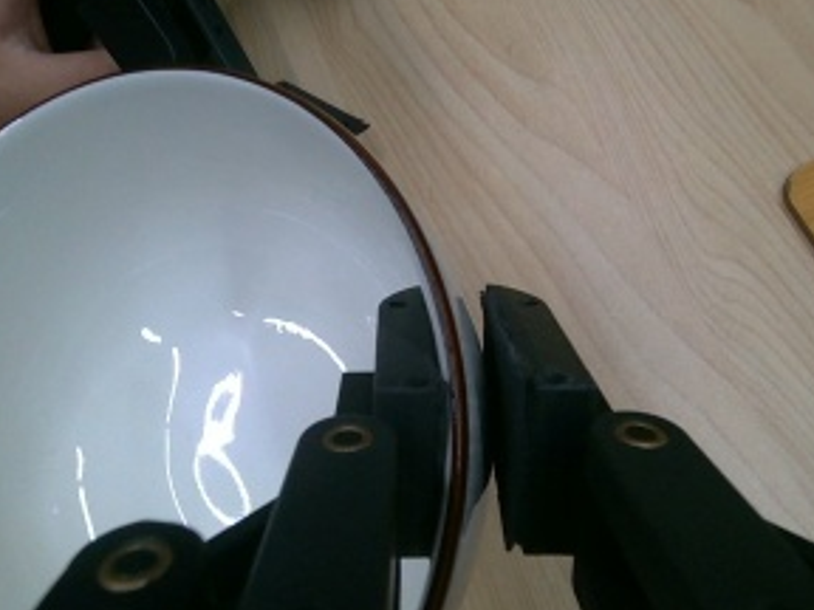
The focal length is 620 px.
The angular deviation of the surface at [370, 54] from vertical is 90 degrees.
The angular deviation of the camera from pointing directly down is 17 degrees.
